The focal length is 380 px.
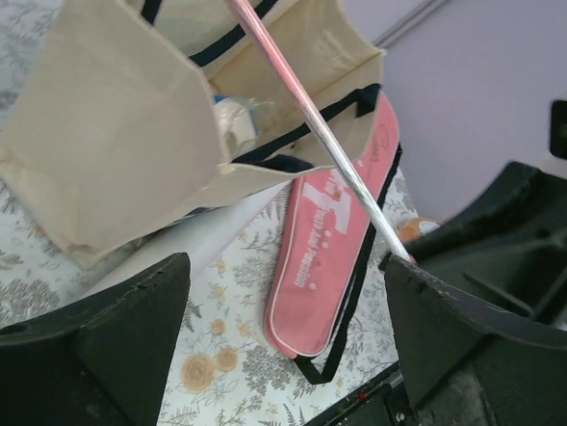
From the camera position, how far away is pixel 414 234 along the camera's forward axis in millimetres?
770

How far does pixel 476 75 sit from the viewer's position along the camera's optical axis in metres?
0.832

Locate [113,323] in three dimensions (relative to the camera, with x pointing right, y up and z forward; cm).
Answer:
(-3.9, -2.5, 8.7)

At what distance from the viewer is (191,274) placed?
0.404m

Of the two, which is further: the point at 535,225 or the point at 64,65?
the point at 64,65

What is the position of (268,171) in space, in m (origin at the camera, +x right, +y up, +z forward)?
(-0.010, 0.028, 0.249)

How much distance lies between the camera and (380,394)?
1.967 feet

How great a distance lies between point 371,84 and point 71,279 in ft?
1.224

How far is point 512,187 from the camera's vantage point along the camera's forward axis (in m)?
0.230

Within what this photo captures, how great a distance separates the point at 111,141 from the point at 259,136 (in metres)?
0.205

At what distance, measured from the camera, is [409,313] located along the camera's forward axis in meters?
0.114

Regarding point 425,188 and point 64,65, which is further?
point 425,188

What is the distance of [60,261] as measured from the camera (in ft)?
1.230

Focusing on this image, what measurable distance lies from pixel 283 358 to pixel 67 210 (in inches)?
12.64

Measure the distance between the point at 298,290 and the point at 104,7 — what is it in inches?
16.12

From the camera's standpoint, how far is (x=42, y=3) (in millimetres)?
453

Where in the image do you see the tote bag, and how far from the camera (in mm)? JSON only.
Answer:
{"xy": [105, 142], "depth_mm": 289}

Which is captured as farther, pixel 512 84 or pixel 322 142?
pixel 512 84
